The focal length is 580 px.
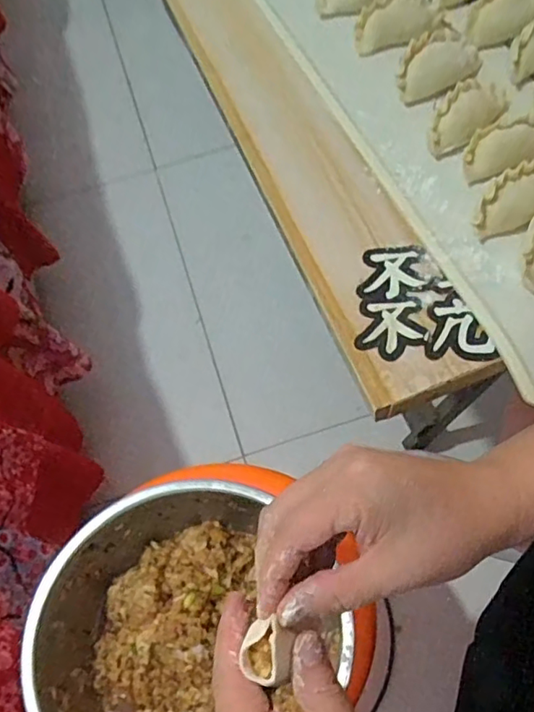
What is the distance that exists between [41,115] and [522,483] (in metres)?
1.177

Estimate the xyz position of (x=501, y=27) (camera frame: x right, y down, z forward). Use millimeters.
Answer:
(151, -200, 405)

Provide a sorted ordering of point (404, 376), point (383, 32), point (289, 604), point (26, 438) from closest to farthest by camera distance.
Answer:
point (289, 604) < point (404, 376) < point (383, 32) < point (26, 438)

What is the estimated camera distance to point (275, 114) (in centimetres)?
40.8

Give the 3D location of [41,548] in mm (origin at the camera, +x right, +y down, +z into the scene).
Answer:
(-228, 200, 591)

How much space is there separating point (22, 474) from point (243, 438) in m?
0.325

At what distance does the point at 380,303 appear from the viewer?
322 mm

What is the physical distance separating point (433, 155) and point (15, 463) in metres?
0.504

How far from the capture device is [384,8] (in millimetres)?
419

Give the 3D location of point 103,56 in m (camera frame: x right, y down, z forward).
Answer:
(-0.320, -0.585, 1.408)

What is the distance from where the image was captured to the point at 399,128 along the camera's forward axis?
383 mm

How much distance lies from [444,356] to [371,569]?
0.121 metres

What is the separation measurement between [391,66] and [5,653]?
1.762 ft

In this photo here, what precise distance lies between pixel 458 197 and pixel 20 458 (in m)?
0.511

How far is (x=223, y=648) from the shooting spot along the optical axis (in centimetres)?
23.8

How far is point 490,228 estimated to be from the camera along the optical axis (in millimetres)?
329

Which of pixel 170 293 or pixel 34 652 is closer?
pixel 34 652

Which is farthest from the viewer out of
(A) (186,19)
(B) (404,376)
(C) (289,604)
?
(A) (186,19)

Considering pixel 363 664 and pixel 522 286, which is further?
pixel 363 664

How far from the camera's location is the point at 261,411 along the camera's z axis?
33.71 inches

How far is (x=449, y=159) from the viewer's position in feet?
1.192

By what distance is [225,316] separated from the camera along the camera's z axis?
95.1 cm

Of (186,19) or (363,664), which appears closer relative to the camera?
(363,664)
